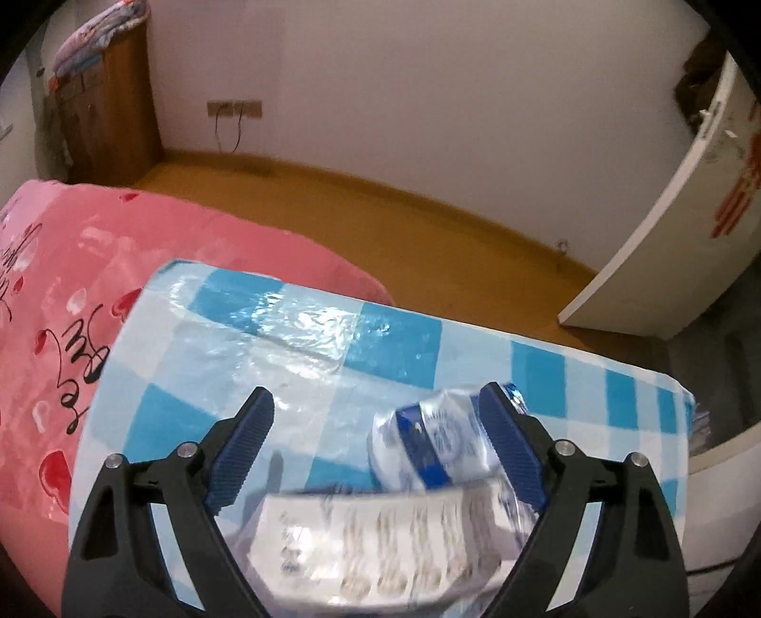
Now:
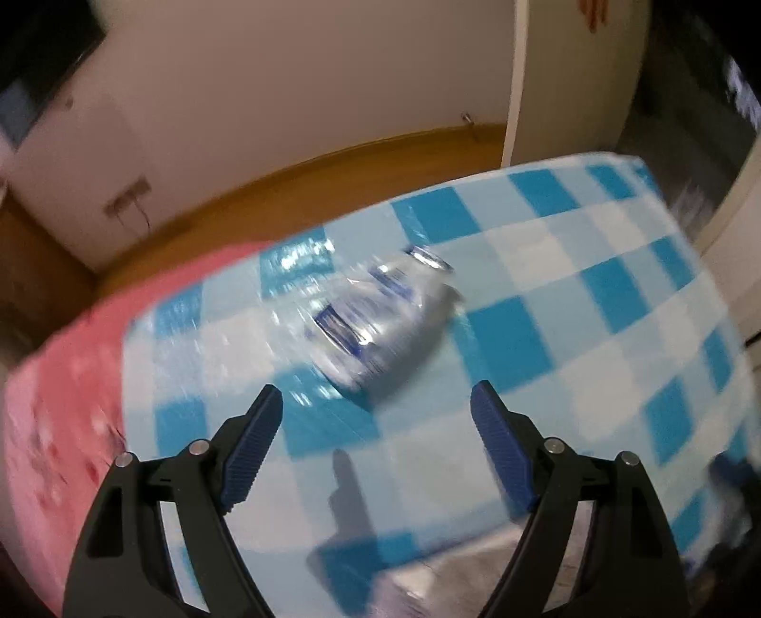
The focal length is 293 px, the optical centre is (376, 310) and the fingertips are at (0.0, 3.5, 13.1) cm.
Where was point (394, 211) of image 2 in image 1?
[511, 349]
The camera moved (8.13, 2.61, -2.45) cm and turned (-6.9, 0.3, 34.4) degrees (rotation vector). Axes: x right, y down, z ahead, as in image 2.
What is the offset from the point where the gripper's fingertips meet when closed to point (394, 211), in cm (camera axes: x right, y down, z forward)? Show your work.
In image 1: (511, 349)
Lens distortion: too large to triangulate
Depth ~ 22.8 cm
Right of the camera ~ 1.4 cm
Down from the camera ~ -8.0 cm
Offset = (right, down, depth) - fingertips = (1.4, -8.0, 22.8) - (0.0, 3.5, 13.1) = (1.4, -11.5, 9.7) cm
If I closed now, would that point be between the fingertips? no
